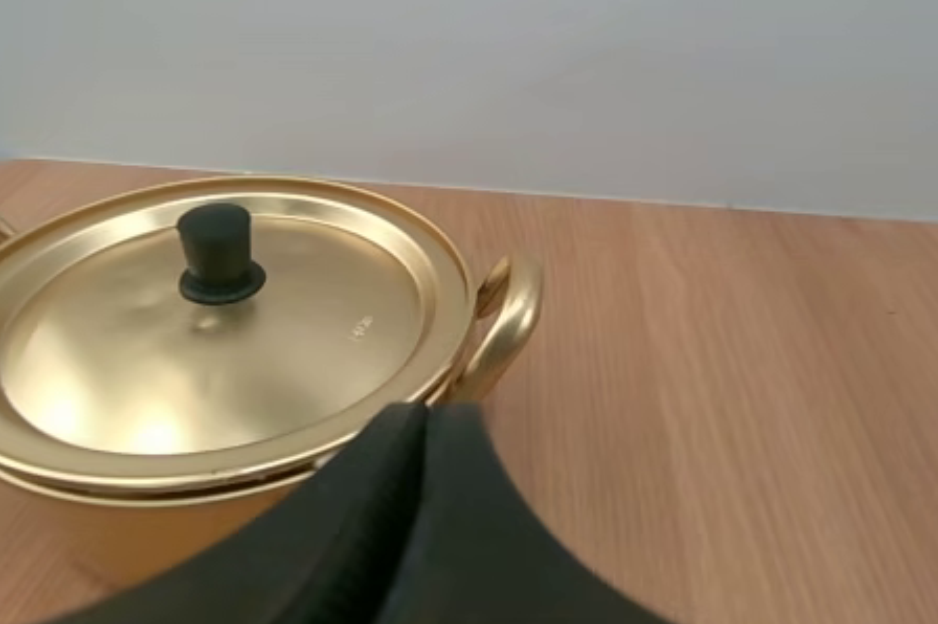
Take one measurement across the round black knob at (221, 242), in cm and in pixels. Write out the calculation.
Physical size ≈ 3.1 cm
Opposite edges: (220, 203), (223, 304)
Size in pixels = √((223 - 220)² + (304 - 203)²) = 101 px
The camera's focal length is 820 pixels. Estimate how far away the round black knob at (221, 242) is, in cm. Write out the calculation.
Depth = focal length × physical size / size in pixels = 820 × 3.1 / 101 = 25.2 cm
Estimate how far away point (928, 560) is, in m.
0.283
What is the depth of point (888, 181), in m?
0.492
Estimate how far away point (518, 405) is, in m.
0.339
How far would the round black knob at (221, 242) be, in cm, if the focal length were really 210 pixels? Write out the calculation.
Depth = focal length × physical size / size in pixels = 210 × 3.1 / 101 = 6.4 cm
